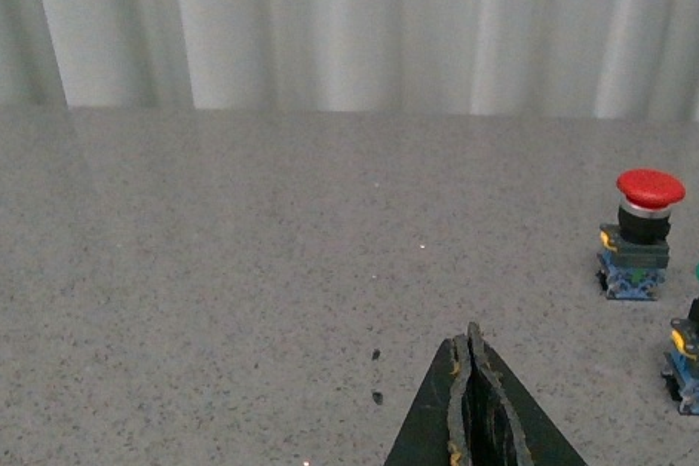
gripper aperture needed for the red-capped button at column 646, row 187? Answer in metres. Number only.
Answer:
0.036
